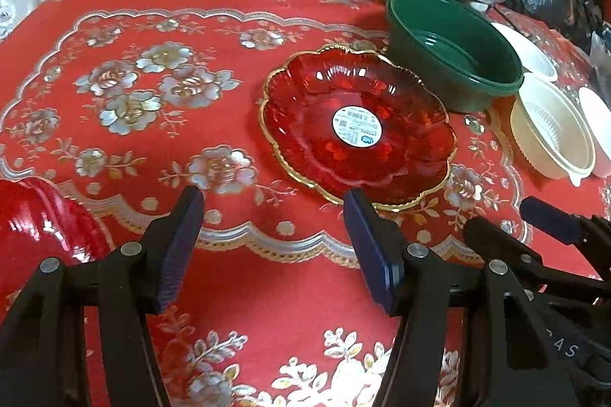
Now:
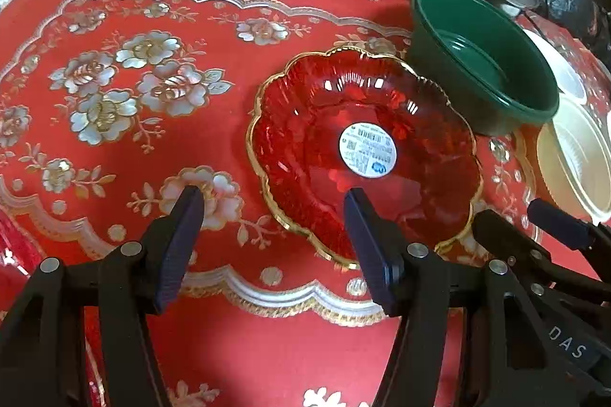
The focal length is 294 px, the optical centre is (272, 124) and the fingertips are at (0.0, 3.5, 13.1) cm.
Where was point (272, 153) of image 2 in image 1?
[280, 131]
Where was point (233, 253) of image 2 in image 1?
[251, 212]
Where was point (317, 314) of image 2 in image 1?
[328, 258]
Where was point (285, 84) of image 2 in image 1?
[285, 76]
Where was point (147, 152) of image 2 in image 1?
[173, 137]
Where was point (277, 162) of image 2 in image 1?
[285, 137]
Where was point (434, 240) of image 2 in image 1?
[418, 190]
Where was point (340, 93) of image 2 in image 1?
[331, 83]
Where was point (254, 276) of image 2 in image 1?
[271, 229]
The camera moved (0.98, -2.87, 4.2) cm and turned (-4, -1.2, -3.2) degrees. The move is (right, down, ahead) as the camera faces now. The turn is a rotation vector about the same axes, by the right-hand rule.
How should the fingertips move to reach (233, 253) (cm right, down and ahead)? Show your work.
Match in image 1: (251, 212)
Lens distortion: too large to triangulate
Estimated depth ≈ 15.5 cm
Right of the camera ≈ -2.2 cm
Down from the camera ≈ 7.3 cm
Offset = (right, down, depth) − fingertips = (-2.2, 7.3, 15.5) − (0.0, 3.5, 13.1) = (-2.2, 3.8, 2.4) cm
Would the fingertips close on that exact spot? no
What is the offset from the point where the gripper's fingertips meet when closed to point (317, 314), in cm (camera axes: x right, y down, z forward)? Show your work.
Match in image 1: (328, 258)
Lens distortion: too large to triangulate
Estimated depth ≈ 13.8 cm
Right of the camera ≈ 2.5 cm
Down from the camera ≈ 10.6 cm
Offset = (right, down, depth) − fingertips = (2.5, 10.6, 13.8) − (0.0, 3.5, 13.1) = (2.5, 7.1, 0.7) cm
Would the fingertips close on that exact spot? no
